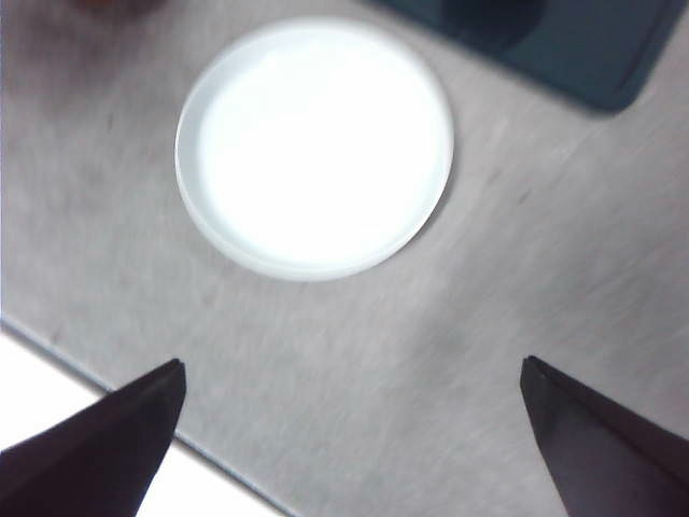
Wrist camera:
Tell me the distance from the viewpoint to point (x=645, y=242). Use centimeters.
Depth: 32.3 cm.

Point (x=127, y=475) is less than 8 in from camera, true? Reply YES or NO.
YES

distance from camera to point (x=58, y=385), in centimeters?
31.6 cm or so.

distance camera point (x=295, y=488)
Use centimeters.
29.9 cm from the camera.

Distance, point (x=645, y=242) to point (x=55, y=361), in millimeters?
The distance is about 397 mm.

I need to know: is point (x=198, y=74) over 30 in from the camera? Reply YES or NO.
NO

